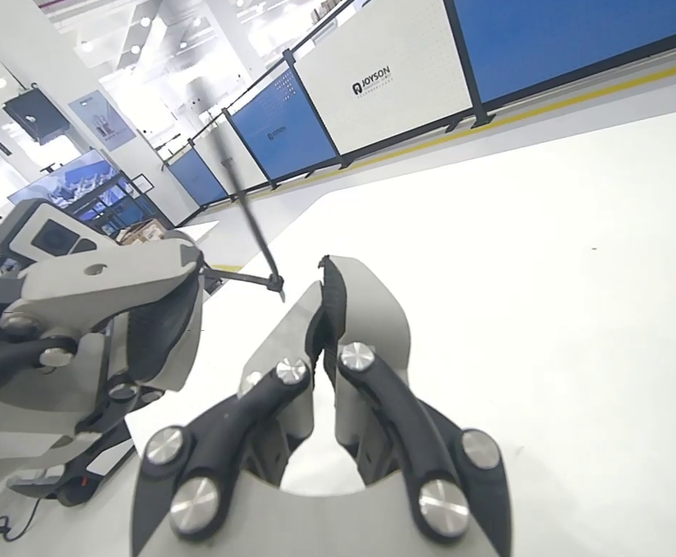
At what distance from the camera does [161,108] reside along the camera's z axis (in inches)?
194.73

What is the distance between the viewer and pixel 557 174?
363 mm

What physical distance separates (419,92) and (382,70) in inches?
12.74

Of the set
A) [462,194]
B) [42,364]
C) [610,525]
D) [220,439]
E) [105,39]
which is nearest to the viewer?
[220,439]

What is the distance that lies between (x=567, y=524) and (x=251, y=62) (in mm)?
6313

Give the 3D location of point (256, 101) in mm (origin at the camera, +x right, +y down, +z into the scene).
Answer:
(-804, -1787, 3270)

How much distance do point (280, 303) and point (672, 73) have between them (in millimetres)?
2246

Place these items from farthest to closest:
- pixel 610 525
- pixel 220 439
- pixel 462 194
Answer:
pixel 462 194, pixel 610 525, pixel 220 439

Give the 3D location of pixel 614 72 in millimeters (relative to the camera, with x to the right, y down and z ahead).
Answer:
(1558, -1161, 1867)

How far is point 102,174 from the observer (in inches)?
144.24

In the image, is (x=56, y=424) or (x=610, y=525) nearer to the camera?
(x=56, y=424)

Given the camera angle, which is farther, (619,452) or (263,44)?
(263,44)

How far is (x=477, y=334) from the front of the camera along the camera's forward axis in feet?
0.851

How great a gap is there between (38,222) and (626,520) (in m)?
0.320

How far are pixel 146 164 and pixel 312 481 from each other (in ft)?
16.358

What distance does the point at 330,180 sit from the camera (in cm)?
303.7

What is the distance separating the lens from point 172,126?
5.009 m

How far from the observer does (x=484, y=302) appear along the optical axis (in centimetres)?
27.9

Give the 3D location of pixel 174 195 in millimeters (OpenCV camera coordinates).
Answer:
(-2256, -1172, 4506)

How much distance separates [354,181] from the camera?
2.713 m

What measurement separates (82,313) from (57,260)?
2.2 cm

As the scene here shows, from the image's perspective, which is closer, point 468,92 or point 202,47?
point 468,92

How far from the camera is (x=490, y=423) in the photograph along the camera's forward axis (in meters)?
0.203
